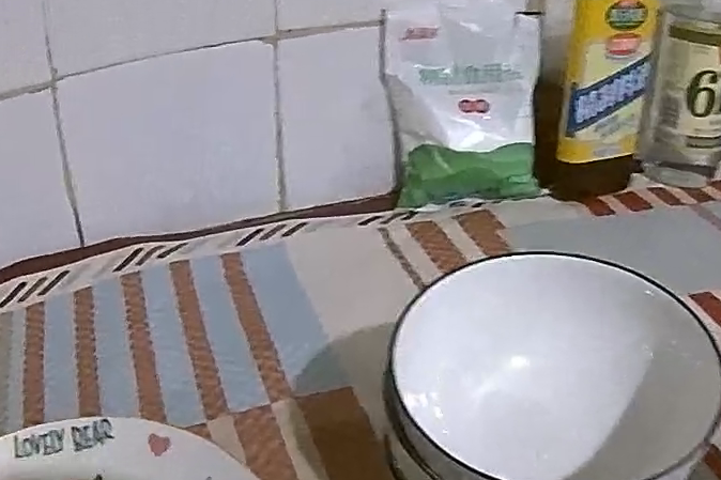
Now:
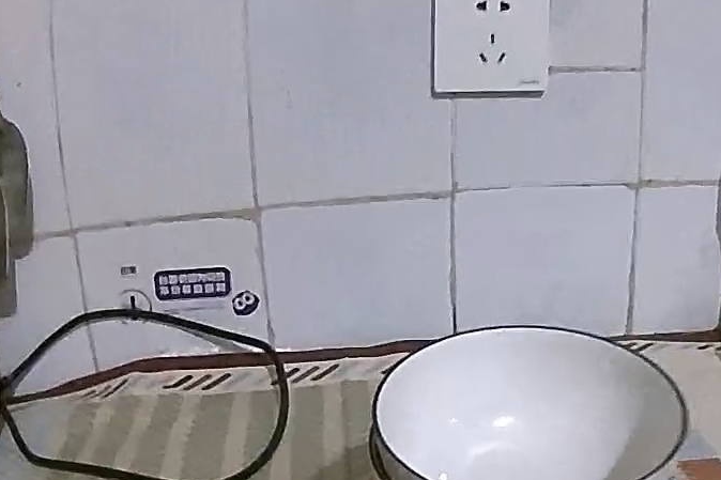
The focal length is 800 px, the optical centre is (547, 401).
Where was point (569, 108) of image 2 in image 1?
out of view
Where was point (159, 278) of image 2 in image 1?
out of view
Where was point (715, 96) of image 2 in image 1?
out of view
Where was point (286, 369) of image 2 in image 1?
out of view
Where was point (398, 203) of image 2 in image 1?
out of view
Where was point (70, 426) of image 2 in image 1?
out of view
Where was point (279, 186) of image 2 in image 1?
out of view
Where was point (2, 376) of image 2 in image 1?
out of view
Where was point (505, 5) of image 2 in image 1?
out of view
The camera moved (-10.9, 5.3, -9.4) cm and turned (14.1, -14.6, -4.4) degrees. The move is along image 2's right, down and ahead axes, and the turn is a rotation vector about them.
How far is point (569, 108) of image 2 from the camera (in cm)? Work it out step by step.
Match in image 1: out of view, so can't triangulate
Depth ≈ 59.3 cm
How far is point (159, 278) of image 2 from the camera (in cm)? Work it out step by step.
Match in image 1: out of view, so can't triangulate
Depth ≈ 57.0 cm
